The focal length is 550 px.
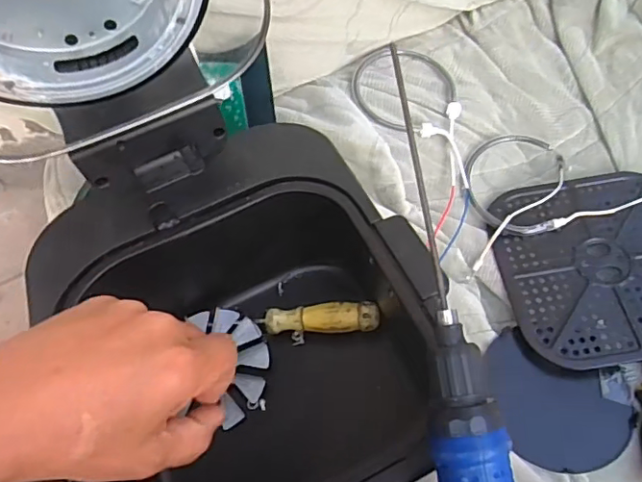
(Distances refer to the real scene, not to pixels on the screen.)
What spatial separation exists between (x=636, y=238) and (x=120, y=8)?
53.6cm

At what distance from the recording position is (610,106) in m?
0.635

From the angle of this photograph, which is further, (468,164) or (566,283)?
(468,164)

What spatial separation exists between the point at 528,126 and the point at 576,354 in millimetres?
288

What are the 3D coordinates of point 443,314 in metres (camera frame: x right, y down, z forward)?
(0.069, 0.041, 0.306)

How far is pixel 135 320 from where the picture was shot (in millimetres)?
314

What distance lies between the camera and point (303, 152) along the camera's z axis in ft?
1.653

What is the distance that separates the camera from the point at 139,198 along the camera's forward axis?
0.481 m

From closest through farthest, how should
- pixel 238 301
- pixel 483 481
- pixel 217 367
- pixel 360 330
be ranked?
pixel 483 481 < pixel 217 367 < pixel 360 330 < pixel 238 301

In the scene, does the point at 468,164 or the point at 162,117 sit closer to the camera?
the point at 162,117

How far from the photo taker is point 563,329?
53.1cm

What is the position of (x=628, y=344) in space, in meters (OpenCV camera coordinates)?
(0.298, 0.101, 0.515)

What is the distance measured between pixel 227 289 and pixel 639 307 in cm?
41.4

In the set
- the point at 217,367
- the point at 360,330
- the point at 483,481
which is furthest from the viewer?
the point at 360,330

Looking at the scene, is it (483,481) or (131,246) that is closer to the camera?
(483,481)

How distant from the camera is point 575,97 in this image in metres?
0.650

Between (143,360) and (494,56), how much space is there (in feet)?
1.877

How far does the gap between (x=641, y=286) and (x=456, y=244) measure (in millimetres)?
190

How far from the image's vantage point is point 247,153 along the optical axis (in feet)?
1.672

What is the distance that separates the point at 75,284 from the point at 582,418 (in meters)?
0.462

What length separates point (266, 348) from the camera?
50.0 centimetres

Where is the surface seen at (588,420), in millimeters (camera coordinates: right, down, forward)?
(250, 168, 499)

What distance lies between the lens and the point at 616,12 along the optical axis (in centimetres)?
65.9
